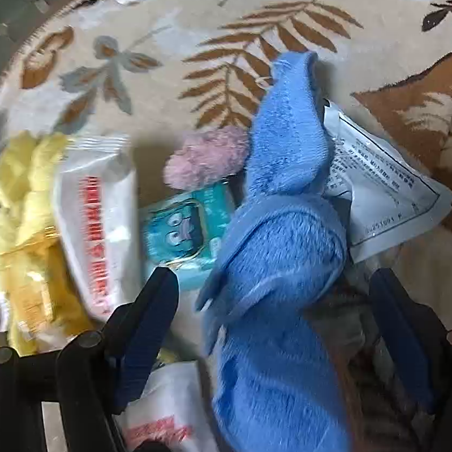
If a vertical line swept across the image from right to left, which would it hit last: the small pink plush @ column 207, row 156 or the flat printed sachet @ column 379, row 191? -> the small pink plush
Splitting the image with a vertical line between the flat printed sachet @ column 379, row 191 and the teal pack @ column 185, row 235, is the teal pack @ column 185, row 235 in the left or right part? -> left
